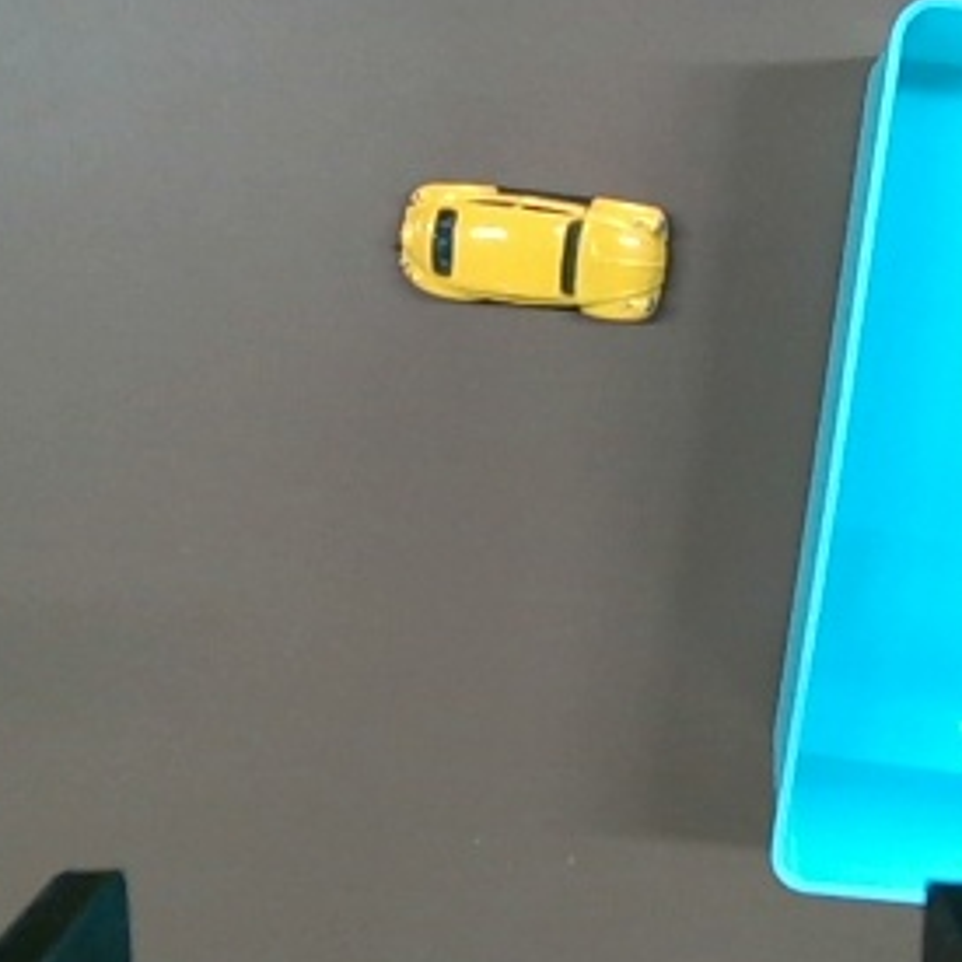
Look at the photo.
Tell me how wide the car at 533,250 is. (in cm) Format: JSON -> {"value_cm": 4.4}
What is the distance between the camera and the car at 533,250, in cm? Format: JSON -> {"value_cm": 53.0}
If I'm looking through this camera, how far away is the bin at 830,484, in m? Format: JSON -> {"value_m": 0.486}
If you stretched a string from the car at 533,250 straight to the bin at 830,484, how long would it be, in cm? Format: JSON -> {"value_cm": 14.8}
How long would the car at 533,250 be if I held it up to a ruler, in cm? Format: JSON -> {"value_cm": 10.9}
